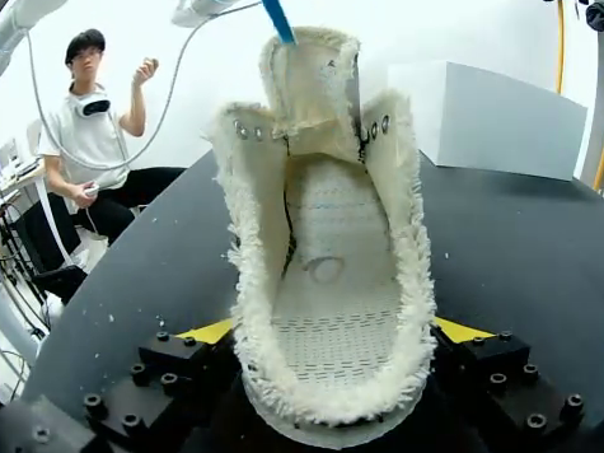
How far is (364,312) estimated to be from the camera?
4.68 inches

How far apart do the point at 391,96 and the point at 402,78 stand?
412 millimetres

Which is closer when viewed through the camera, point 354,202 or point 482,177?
point 354,202

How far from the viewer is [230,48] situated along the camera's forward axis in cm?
121.7

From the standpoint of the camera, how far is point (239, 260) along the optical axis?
0.301ft

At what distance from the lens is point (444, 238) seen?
0.182 metres

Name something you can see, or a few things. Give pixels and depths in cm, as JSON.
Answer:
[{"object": "shoe", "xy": [327, 242], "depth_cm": 16.5}, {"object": "raised tongue", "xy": [309, 79], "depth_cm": 14.5}]

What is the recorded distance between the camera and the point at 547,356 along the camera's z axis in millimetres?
82

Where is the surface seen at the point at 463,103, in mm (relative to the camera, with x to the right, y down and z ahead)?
(196, -156, 264)

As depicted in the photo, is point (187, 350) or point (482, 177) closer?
point (187, 350)

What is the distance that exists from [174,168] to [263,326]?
127.6 centimetres

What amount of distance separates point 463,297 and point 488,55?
1.587 m

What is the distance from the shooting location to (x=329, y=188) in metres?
0.176

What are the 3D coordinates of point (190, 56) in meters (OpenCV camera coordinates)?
(-0.683, -0.969, 1.227)

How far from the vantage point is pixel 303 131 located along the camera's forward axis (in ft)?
0.546

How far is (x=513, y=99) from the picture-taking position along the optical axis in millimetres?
243

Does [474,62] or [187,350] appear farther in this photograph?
[474,62]

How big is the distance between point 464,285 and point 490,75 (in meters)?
0.282
